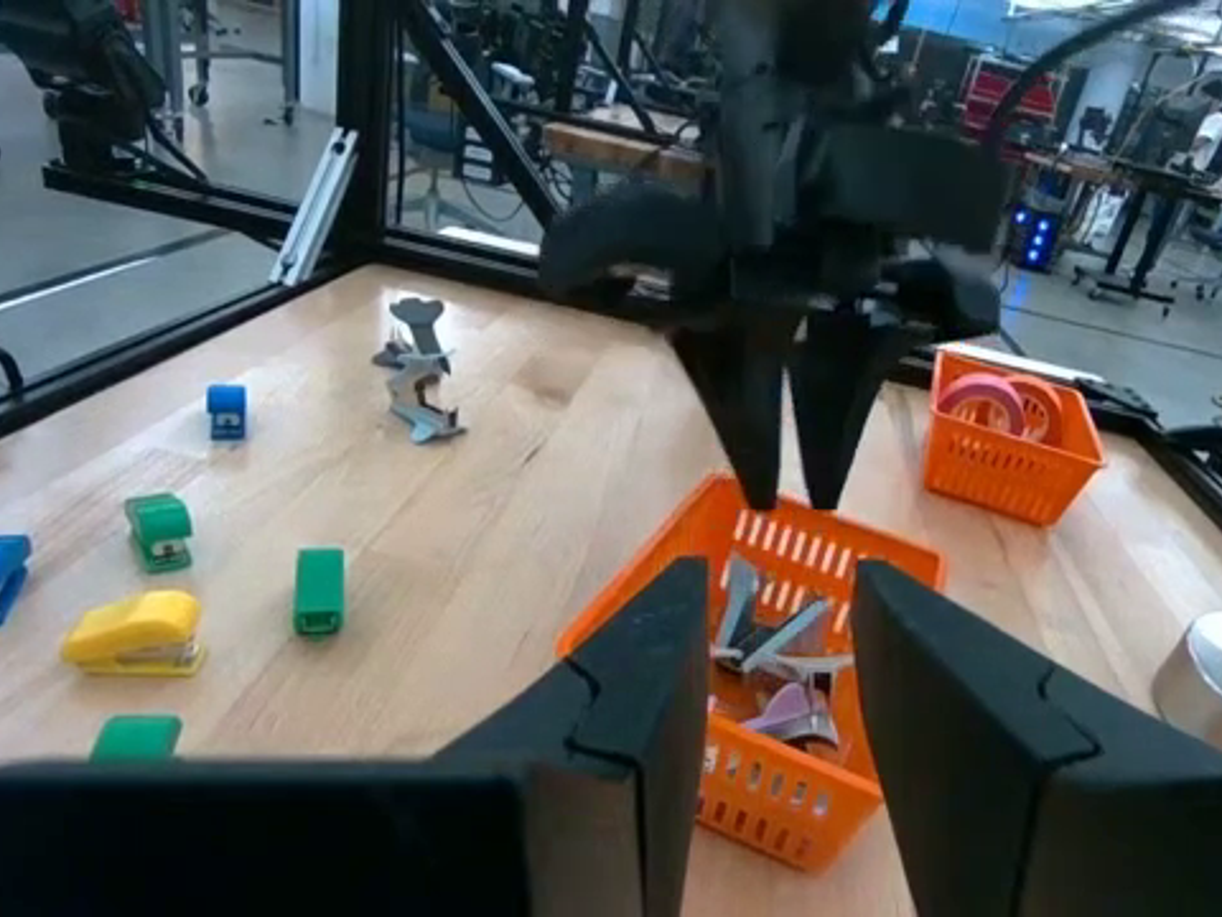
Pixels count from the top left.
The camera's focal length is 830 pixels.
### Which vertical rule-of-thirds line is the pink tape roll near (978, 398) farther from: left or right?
Left.

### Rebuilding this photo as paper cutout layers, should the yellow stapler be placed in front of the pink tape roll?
Yes.

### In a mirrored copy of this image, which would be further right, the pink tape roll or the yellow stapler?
The yellow stapler.

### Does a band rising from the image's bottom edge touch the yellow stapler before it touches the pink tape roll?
Yes.

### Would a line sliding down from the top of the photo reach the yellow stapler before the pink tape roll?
No.

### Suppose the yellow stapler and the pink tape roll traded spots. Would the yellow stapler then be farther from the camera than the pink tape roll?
Yes.

